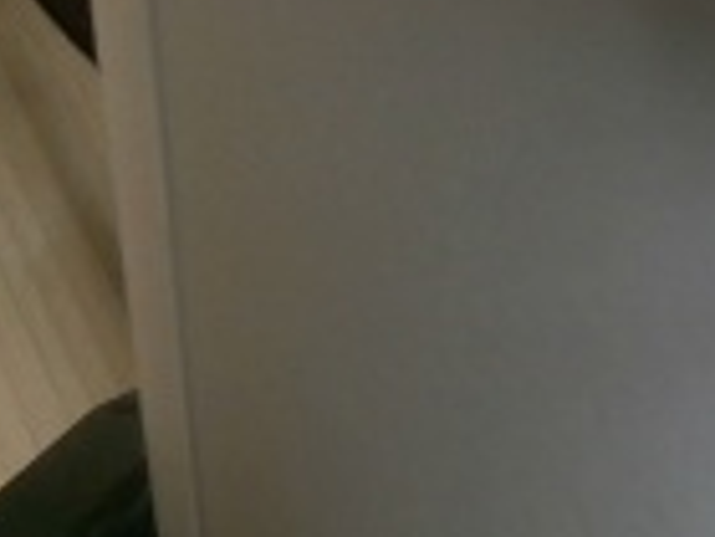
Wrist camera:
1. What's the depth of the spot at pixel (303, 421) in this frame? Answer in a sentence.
Seen from the camera, the spot at pixel (303, 421) lies at a depth of 0.06 m.
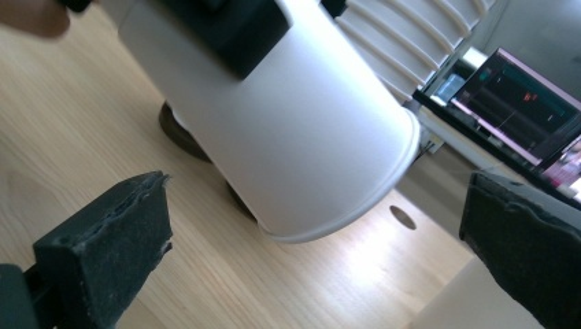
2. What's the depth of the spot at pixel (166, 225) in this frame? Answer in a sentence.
Seen from the camera, the spot at pixel (166, 225) lies at a depth of 0.09 m.
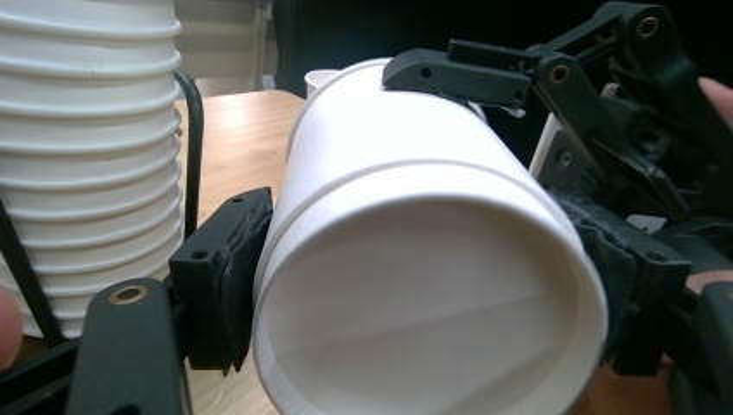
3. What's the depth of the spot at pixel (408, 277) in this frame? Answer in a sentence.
Seen from the camera, the spot at pixel (408, 277) lies at a depth of 0.07 m.
